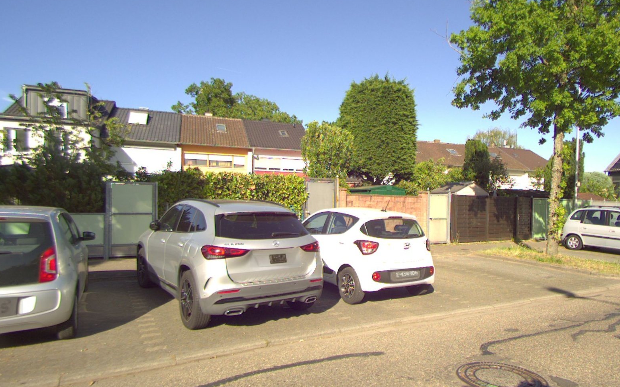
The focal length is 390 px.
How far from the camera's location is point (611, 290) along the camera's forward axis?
25.0 ft

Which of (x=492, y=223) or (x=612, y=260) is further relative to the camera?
(x=492, y=223)

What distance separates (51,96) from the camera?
617 inches

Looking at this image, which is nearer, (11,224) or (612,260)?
(11,224)

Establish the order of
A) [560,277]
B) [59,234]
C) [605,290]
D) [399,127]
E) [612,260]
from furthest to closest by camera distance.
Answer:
[399,127]
[612,260]
[560,277]
[605,290]
[59,234]

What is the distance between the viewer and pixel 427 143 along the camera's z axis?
4271cm

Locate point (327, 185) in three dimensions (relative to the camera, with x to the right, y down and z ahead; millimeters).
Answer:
(553, -243, 12335)

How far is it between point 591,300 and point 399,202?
7522 mm

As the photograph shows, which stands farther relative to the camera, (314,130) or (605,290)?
(314,130)

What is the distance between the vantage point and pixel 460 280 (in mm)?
8147

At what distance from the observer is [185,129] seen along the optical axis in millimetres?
30327

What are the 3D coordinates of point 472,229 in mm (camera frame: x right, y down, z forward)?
(6619, 1386, 15521)

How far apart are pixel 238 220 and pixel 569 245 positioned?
14634mm

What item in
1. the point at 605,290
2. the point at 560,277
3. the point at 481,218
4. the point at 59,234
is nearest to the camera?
the point at 59,234

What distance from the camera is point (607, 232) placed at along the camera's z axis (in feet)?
43.7

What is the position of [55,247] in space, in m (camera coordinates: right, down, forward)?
(-2.86, 0.59, 4.57)

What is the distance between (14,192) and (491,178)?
18120mm

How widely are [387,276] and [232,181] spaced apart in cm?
608

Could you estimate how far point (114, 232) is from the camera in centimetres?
970

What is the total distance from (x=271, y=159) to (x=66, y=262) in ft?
86.6

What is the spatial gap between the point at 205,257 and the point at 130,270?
443cm

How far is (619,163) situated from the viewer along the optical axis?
160ft

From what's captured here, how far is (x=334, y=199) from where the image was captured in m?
12.4
